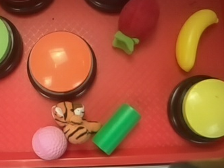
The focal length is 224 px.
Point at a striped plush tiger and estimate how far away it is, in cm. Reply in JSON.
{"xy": [74, 123], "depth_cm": 26.1}
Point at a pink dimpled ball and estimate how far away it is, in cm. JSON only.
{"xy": [49, 142], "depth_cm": 25.5}
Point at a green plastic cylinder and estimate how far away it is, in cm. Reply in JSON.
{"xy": [116, 129], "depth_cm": 26.0}
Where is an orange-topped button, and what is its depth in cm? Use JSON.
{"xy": [61, 63], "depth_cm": 25.3}
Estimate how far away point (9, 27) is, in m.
0.264
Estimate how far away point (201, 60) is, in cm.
29.3
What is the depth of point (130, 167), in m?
0.282
